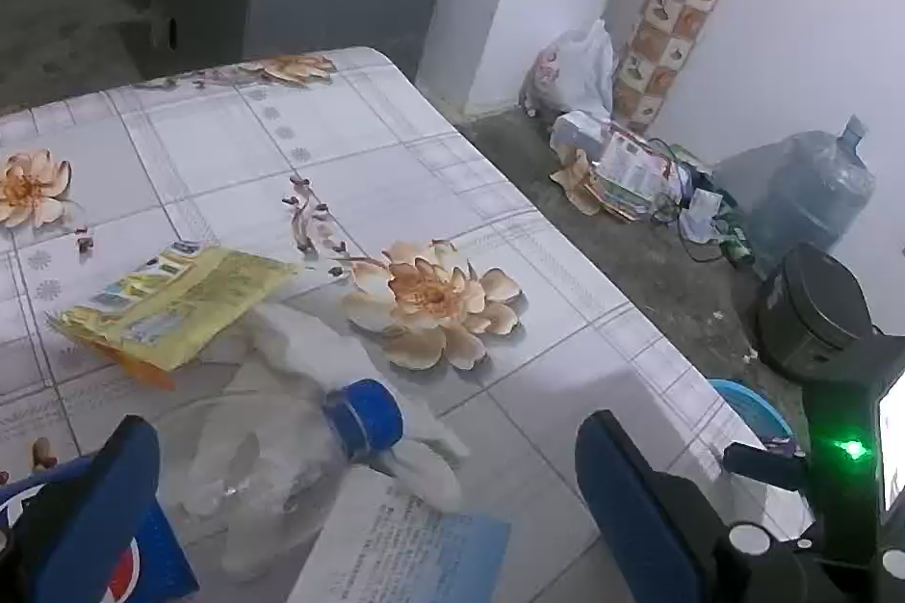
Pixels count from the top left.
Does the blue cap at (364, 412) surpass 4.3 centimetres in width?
nope
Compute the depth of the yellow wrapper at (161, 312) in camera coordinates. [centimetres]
25.1 centimetres
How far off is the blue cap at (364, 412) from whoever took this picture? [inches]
8.8 inches
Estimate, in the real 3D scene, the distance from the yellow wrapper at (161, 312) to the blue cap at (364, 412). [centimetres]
10.1 centimetres
